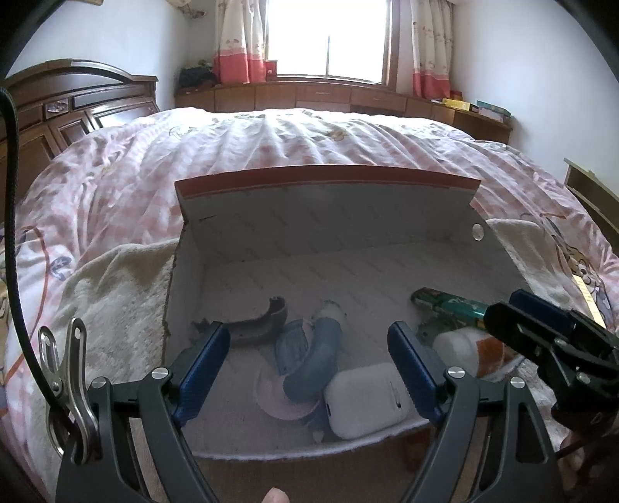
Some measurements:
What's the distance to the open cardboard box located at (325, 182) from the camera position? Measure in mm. roughly 171 mm
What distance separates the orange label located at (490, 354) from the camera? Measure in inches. roughly 4.5 in
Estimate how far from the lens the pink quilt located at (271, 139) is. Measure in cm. roughly 38.2 cm
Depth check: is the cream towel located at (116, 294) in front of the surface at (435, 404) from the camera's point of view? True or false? false
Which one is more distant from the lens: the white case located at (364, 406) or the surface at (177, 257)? the surface at (177, 257)
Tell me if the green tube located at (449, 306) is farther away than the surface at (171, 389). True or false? true
